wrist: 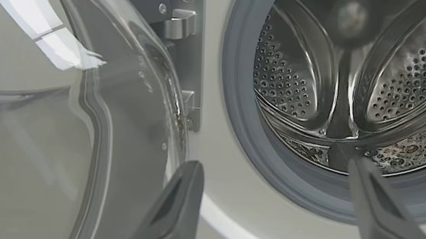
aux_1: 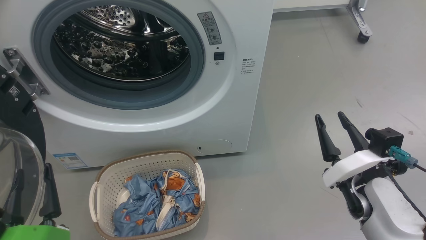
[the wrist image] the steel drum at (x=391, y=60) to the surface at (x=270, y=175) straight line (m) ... 0.34
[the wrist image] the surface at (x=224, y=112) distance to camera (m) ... 0.34
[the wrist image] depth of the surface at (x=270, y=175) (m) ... 0.36
